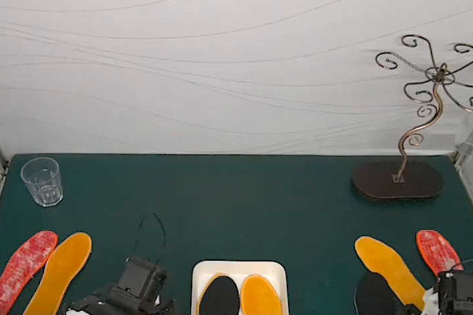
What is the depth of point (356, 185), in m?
1.181
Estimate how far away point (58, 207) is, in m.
1.144
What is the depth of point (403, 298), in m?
0.993
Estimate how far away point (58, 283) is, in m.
1.010
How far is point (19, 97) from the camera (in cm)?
112.0
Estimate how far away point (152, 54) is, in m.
1.066
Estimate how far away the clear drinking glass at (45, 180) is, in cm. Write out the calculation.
Physical size ≈ 12.5 cm
Endpoints: (32, 156), (58, 205)
Apparent size = √((58 - 32)² + (205 - 156)²) = 55 px
Focal length ≈ 490 px
Depth = focal length · physical size / apparent size = 490 · 12.5 / 55 = 111.4 cm
